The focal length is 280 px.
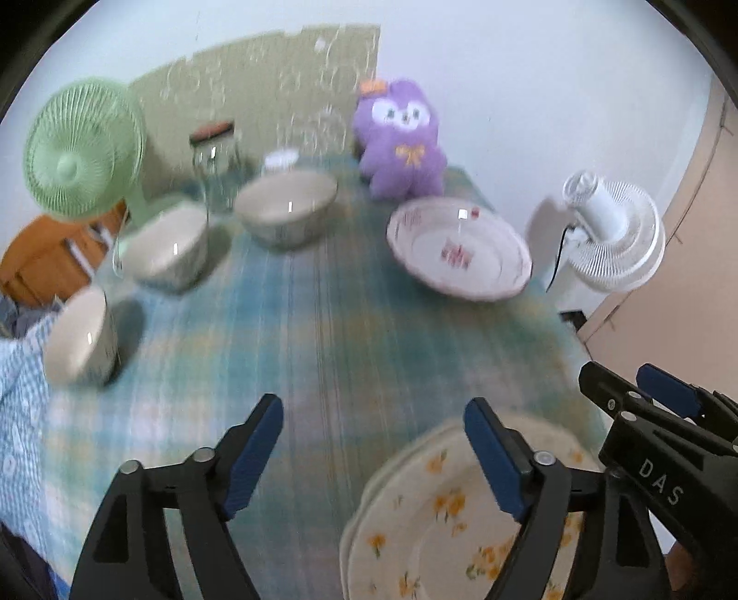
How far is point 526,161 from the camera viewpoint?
0.498m

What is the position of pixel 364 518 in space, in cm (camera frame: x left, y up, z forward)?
(0.5, -11.9, 14.3)

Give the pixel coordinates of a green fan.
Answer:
(81, 148)

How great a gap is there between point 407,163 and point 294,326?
0.278m

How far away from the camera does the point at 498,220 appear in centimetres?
33.8

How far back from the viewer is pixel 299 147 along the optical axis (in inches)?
17.39

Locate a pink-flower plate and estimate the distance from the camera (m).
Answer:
(459, 249), 0.335 m

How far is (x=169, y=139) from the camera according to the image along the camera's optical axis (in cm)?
34.8

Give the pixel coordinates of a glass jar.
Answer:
(215,162)

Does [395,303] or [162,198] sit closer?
[395,303]

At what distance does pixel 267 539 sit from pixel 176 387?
167 mm

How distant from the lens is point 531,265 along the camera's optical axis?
0.288 m

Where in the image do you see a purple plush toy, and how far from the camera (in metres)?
(401, 143), 0.348 metres

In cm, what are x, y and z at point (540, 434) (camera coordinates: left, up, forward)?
(-12.8, -8.5, 17.7)

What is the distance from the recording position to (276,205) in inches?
13.06

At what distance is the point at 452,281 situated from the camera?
0.304 metres

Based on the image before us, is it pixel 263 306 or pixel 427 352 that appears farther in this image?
pixel 263 306

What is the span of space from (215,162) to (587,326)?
1.481 m

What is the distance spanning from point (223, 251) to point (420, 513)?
1.202 ft

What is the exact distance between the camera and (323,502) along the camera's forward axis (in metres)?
0.181

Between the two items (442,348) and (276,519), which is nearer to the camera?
(276,519)

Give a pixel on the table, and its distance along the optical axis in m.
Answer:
(332, 333), 0.268 m
